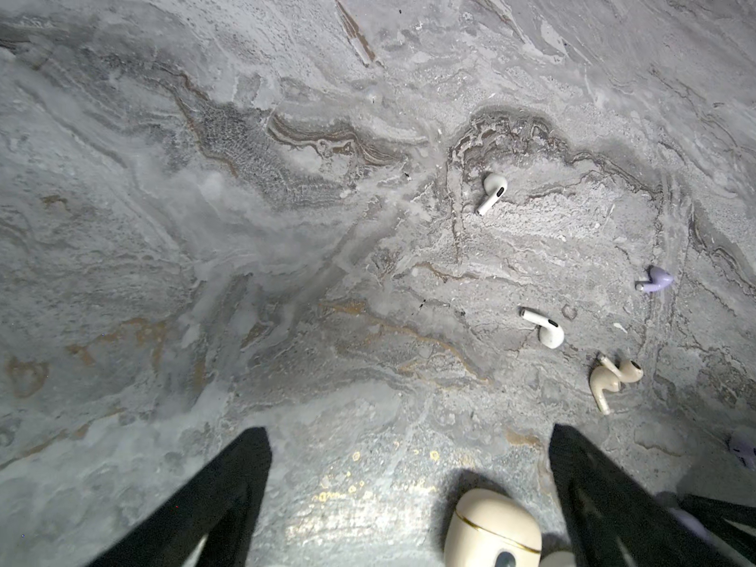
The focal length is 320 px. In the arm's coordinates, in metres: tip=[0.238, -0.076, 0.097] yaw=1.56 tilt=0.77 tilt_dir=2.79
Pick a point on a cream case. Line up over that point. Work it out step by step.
Cream case: pixel (492, 530)
Where the gripper would land: (359, 403)
Error right in the image: about 0.068 m
Error up in the image: about -0.059 m
Image right, in the arm's axes = (cos(yaw), sin(yaw)) = (cos(1.56), sin(1.56)) = (0.011, 1.000)
Image up, in the arm's axes = (-sin(yaw), cos(yaw)) = (-1.000, 0.011)
Move = error right * image right + error up * image up = 0.068 * (0.011, 1.000) + (-0.059) * (-1.000, 0.011) = (0.060, 0.067) m
Target = tip + move = (0.238, -0.076) + (0.060, 0.067) = (0.298, -0.009) m
Length of the move = sqrt(0.060^2 + 0.067^2) = 0.090 m
Lined up before the move (within 0.02 m)? 0.090 >= 0.02, so no
